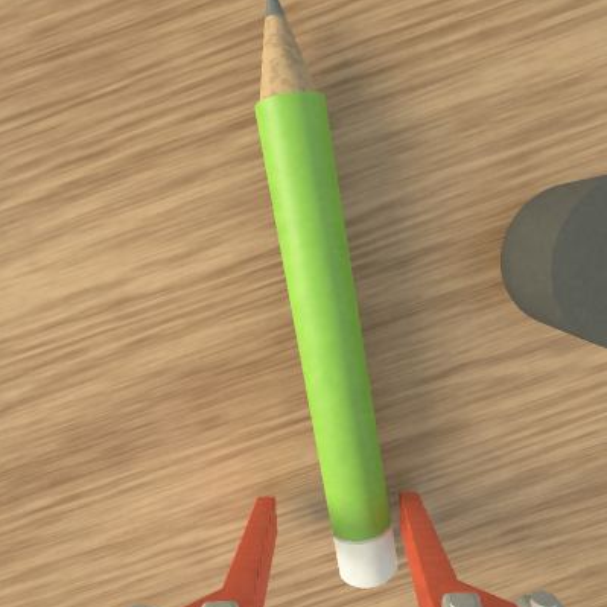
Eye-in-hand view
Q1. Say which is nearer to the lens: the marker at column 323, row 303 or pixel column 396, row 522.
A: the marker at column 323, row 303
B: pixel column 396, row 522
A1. A

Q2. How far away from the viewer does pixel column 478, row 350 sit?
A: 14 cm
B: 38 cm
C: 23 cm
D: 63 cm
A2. A

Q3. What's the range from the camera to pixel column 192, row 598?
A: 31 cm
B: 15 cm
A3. B

